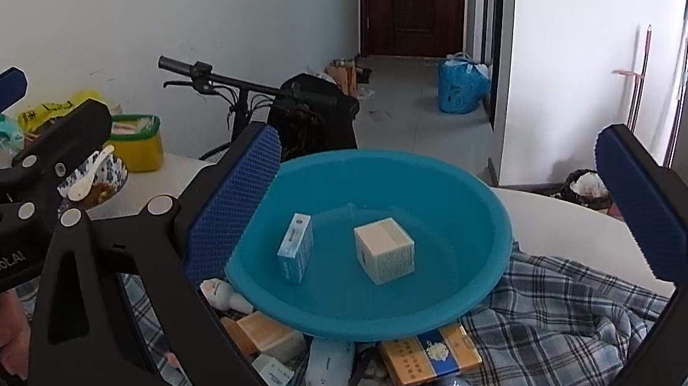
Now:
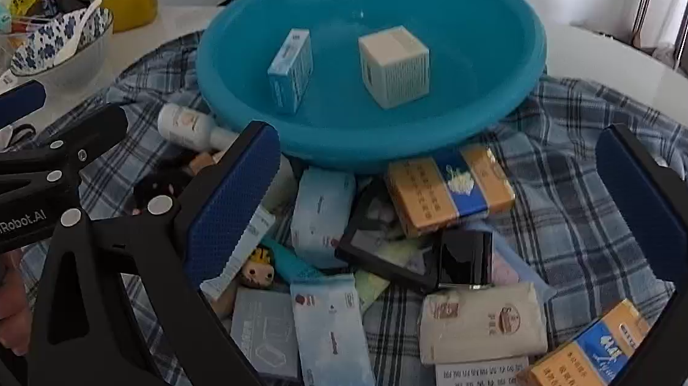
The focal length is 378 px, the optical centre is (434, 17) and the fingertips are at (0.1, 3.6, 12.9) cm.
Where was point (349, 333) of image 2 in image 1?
out of view
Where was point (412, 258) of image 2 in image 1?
out of view
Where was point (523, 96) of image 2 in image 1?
[491, 287]
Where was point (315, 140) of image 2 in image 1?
[322, 325]
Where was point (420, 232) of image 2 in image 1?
out of view
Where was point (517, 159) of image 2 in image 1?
[485, 330]
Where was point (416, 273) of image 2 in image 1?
out of view
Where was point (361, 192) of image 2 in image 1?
[360, 355]
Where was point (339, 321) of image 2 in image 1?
out of view
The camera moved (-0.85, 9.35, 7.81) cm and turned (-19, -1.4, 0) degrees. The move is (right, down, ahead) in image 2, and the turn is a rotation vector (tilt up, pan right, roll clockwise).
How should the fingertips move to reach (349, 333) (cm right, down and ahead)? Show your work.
Match in image 1: out of view, so can't triangulate
Estimated depth ≈ 15.4 cm
Right of the camera ≈ -4.9 cm
Down from the camera ≈ 18.1 cm
Offset = (right, down, depth) - fingertips = (-4.9, 18.1, 15.4) - (0.1, 3.6, 12.9) = (-5.0, 14.5, 2.5) cm
Between the fingers? no
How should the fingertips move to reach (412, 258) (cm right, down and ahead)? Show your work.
Match in image 1: out of view, so can't triangulate
Estimated depth ≈ 22.7 cm
Right of the camera ≈ -1.6 cm
Down from the camera ≈ 17.1 cm
Offset = (right, down, depth) - fingertips = (-1.6, 17.1, 22.7) - (0.1, 3.6, 12.9) = (-1.7, 13.5, 9.8) cm
Between the fingers? no
